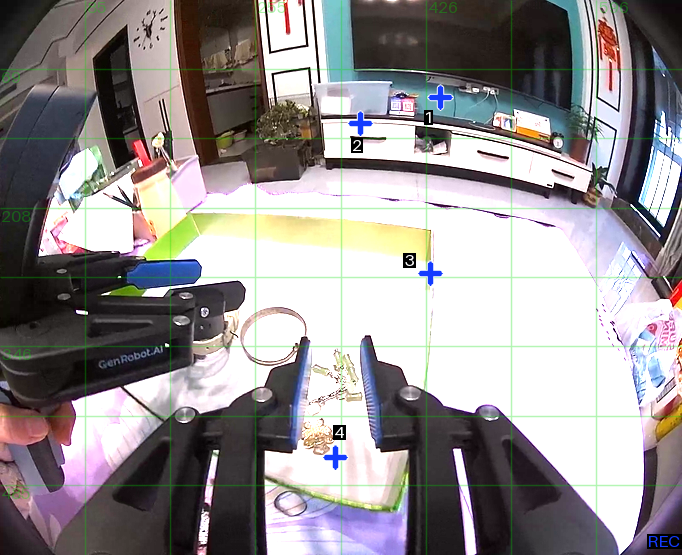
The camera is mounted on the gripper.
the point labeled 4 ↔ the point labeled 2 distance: 171 cm.
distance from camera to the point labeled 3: 17 cm.
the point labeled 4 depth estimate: 15 cm.
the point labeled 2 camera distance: 145 cm.
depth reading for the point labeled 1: 144 cm.
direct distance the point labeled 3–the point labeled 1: 192 cm.
